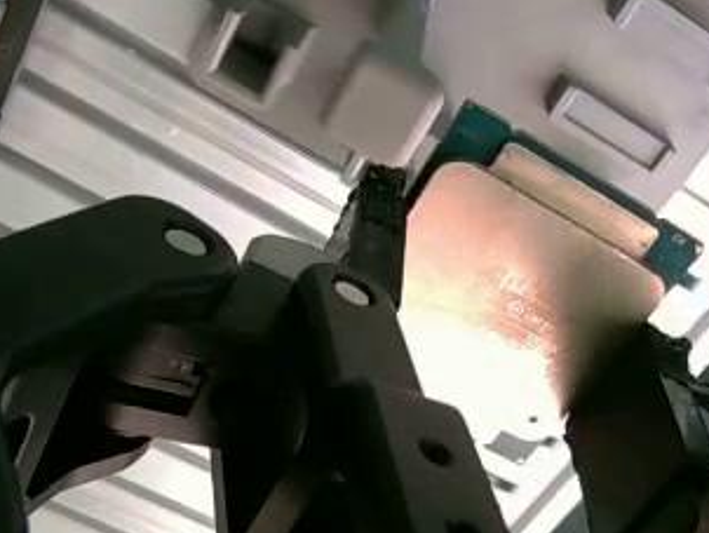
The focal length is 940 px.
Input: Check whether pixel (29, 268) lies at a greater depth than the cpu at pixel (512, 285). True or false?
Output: false
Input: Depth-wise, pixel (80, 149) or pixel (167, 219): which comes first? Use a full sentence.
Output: Of pixel (167, 219) and pixel (80, 149), the one nearer the lens is pixel (167, 219).
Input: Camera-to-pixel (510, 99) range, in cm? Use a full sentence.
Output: Judging by eye, pixel (510, 99) is 41.4 cm from the camera.
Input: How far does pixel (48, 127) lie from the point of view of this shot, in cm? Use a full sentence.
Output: From where the picture was taken, pixel (48, 127) is about 44.9 cm away.
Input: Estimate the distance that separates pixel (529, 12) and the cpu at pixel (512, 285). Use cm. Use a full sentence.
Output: The distance of pixel (529, 12) from the cpu at pixel (512, 285) is about 27.9 cm.
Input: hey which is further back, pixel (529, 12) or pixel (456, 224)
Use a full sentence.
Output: Of pixel (529, 12) and pixel (456, 224), the more distant from the viewpoint is pixel (529, 12).
